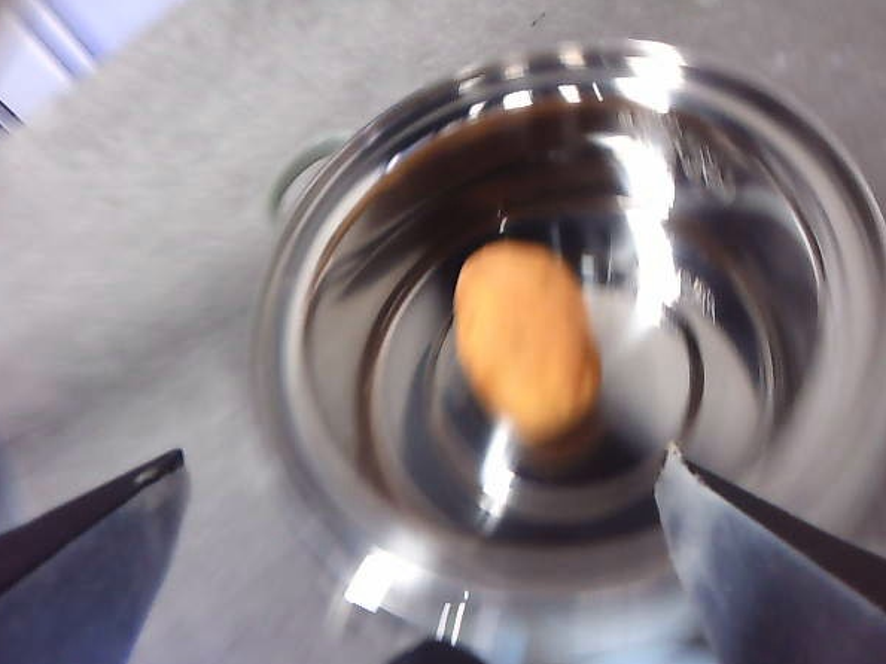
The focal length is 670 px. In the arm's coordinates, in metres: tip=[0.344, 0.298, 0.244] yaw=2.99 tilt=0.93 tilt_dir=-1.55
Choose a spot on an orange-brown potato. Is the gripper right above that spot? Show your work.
Orange-brown potato: at (527, 356)
Going straight down, the gripper lands at: (491, 579)
Offset right in the picture ≈ 0.017 m
Offset up in the picture ≈ 0.089 m
Picture right, in the arm's axes = (cos(yaw), sin(yaw)) = (cos(2.99), sin(2.99)) = (-0.989, 0.151)
Picture up, in the arm's axes = (-sin(yaw), cos(yaw)) = (-0.151, -0.989)
Move = offset right × picture right + offset up × picture up = 0.017 × (-0.989, 0.151) + 0.089 × (-0.151, -0.989) = (-0.030, -0.085) m
Target = tip + move = (0.344, 0.298) + (-0.030, -0.085) = (0.314, 0.213) m
Distance to move = √((-0.030)² + (-0.085)²) = 0.090 m
Lined up (within 0.02 m)? 0.090 ≥ 0.02, so no
